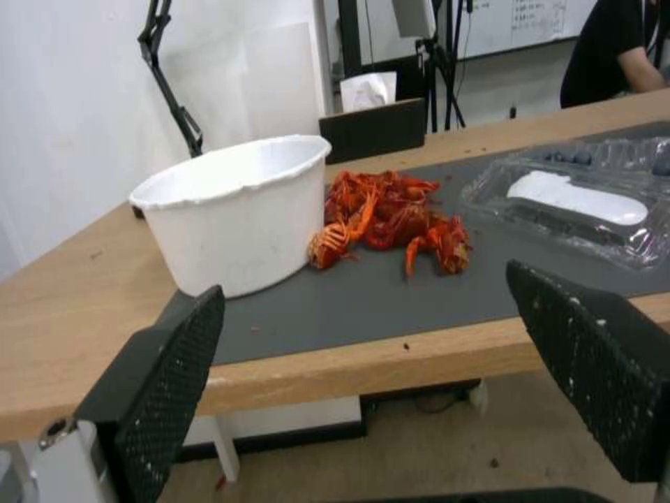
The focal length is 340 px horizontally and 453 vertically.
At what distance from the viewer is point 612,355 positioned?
7.2cm

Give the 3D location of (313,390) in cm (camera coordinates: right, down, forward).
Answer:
(-1.7, 7.7, 25.8)

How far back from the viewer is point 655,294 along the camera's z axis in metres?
0.258

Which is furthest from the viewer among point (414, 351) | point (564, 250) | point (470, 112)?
point (470, 112)

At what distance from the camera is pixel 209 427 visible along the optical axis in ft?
3.482

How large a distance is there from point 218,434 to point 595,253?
41.20 inches

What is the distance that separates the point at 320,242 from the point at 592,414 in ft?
0.967

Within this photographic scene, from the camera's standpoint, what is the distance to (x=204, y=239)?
32.2cm

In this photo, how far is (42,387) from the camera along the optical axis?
0.296 meters

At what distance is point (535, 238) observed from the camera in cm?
35.2

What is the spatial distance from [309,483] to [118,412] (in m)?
1.133

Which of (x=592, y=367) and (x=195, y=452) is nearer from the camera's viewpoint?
(x=592, y=367)

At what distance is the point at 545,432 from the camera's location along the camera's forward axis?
3.524 feet

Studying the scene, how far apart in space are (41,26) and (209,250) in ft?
2.625

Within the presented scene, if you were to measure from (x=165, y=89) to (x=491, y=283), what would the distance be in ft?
2.373

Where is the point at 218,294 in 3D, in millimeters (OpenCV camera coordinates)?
(-39, 10, 113)

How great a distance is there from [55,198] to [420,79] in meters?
2.127

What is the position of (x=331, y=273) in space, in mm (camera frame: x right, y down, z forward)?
(-4, 15, 363)

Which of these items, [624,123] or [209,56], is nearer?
[624,123]

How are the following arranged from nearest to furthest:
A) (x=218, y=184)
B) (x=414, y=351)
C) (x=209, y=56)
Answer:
1. (x=414, y=351)
2. (x=218, y=184)
3. (x=209, y=56)

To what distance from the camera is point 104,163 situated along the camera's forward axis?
2.826 feet

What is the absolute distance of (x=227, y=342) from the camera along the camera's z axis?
0.299 m
